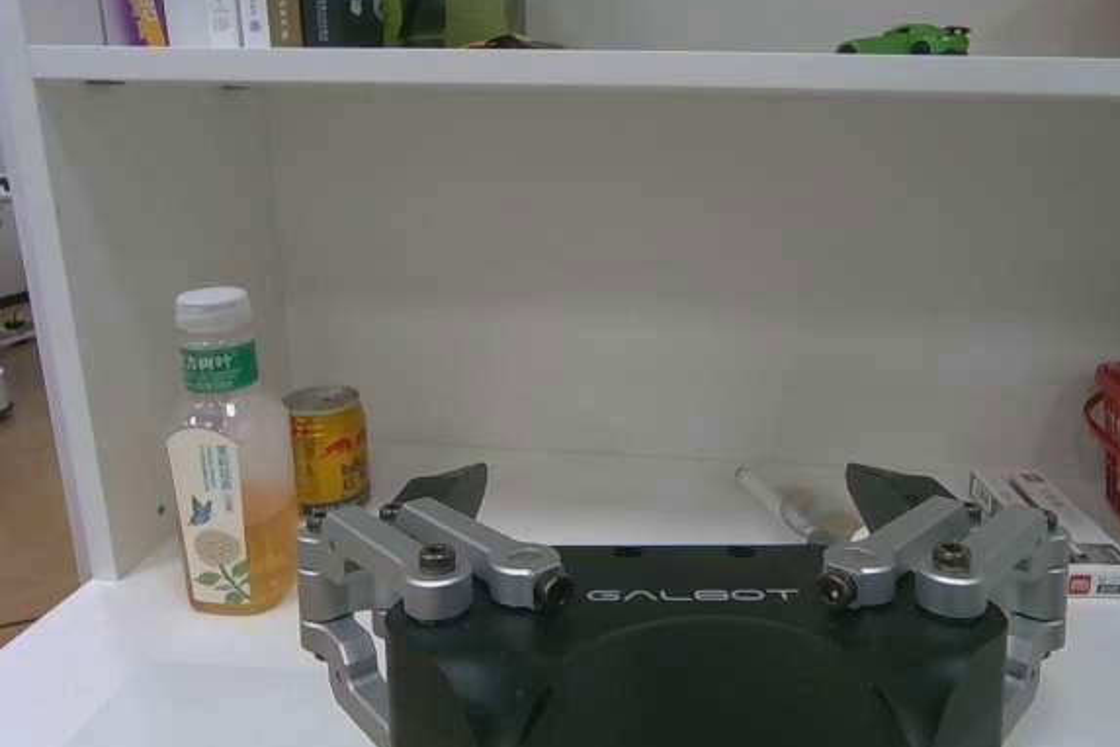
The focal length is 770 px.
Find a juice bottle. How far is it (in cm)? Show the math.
Location: (229, 456)
Edge pixels: (205, 289), (252, 614)
Apparent span = √((252 − 205)² + (614 − 289)²) = 328 px
Actual span ≈ 20.7 cm
Distance = focal length × actual span / apparent span = 770 × 20.7 / 328 = 48.6 cm
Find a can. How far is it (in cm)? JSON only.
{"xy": [329, 444], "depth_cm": 58.6}
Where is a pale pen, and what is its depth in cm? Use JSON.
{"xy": [773, 499], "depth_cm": 62.0}
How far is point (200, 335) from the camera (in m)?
0.453
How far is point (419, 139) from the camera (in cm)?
66.7
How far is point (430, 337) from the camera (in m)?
0.712
